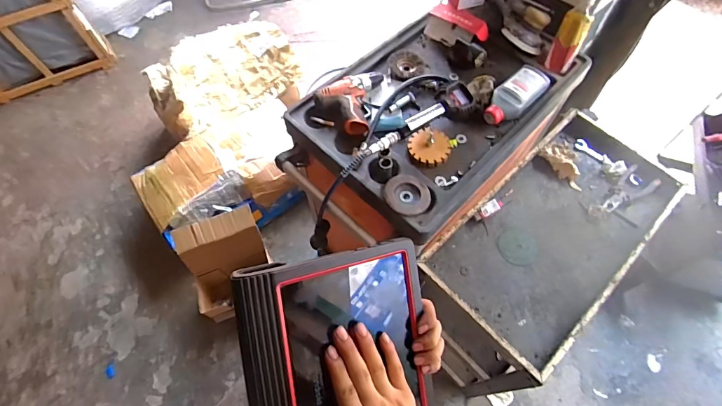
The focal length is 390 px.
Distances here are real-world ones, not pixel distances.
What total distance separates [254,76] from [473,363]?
1.356m

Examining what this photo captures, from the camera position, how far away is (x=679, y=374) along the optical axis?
1.096 m

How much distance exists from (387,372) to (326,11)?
2.038m

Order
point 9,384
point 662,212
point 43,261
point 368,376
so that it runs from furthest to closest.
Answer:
point 43,261
point 9,384
point 662,212
point 368,376

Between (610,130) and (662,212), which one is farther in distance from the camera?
(610,130)

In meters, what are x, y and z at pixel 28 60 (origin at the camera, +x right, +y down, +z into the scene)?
(-1.436, -0.619, 1.757)

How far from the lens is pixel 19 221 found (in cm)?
160.9

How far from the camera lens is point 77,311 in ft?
4.801

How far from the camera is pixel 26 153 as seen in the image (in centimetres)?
178.2

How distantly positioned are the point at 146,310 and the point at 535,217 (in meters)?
1.358

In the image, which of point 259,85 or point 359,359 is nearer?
point 359,359

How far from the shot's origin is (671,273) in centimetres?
111.8

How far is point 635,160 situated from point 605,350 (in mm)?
638

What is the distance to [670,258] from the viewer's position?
1.096m

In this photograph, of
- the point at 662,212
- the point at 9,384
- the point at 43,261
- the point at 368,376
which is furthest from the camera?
the point at 43,261

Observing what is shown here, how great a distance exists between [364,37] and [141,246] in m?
1.388

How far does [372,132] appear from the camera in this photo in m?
0.860

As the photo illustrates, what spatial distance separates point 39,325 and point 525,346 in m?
1.586

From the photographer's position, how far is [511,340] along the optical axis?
79.6cm

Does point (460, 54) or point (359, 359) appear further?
point (460, 54)

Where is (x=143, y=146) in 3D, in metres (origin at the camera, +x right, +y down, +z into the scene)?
(-0.960, -0.254, 1.782)

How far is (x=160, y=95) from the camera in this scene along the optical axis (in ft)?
5.079

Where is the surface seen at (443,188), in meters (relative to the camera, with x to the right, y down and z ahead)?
(0.173, -0.030, 0.808)
